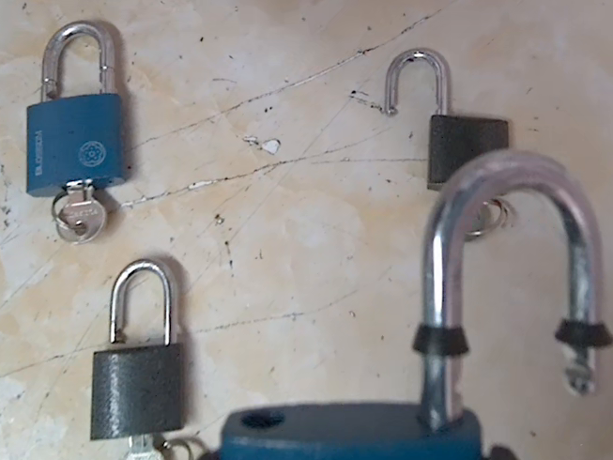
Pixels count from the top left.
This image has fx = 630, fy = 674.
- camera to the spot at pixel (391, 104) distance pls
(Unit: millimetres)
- I'd estimate 264 millimetres.
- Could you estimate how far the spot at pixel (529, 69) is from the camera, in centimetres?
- Approximately 26.5 centimetres.
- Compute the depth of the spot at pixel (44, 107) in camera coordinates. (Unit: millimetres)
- About 258 millimetres from the camera.
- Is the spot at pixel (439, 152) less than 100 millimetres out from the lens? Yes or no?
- no
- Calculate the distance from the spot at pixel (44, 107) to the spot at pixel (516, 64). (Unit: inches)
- That's roughly 7.8 inches.
